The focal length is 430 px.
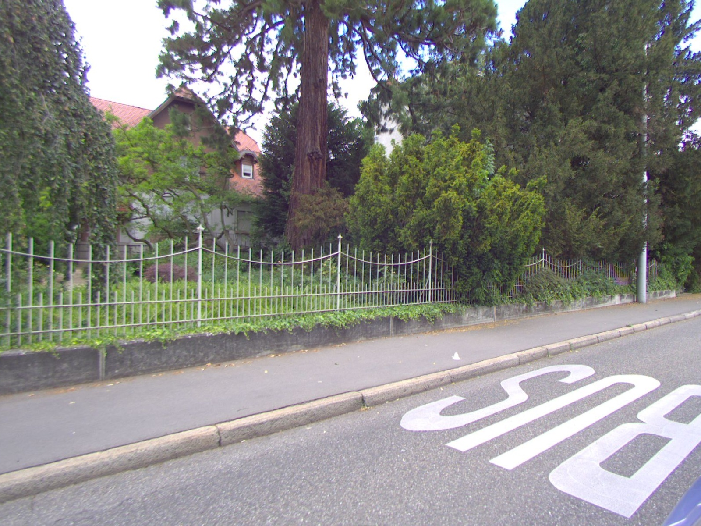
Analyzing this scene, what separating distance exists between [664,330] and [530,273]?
3.17 metres

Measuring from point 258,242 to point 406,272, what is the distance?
22.3 metres

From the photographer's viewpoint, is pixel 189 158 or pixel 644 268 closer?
pixel 644 268

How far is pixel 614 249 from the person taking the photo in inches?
516

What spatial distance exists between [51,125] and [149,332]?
299 centimetres

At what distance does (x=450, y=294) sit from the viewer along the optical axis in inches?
363

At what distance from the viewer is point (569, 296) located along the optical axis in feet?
38.7

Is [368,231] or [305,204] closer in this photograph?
[368,231]

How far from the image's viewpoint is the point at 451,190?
8.08 metres

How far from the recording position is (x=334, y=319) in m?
6.80

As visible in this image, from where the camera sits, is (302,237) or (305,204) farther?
(302,237)

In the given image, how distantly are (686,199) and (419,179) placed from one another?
569 inches

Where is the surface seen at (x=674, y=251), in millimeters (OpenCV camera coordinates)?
(13124, -433, 17133)

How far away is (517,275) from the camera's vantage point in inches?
413

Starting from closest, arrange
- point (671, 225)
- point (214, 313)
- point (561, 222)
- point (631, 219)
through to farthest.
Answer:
point (214, 313) → point (561, 222) → point (631, 219) → point (671, 225)

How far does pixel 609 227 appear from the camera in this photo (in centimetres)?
1285

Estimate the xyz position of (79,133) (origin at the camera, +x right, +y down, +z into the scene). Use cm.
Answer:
(-382, -177, 628)

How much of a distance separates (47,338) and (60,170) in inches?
88.9

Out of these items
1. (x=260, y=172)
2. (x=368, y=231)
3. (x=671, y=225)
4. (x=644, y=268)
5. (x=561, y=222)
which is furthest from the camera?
(x=260, y=172)

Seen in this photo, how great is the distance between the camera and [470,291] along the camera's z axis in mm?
9324

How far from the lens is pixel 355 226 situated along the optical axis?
33.4 ft

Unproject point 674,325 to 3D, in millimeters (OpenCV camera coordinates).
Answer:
(8102, 1506, 10612)

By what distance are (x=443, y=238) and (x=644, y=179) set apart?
422 inches
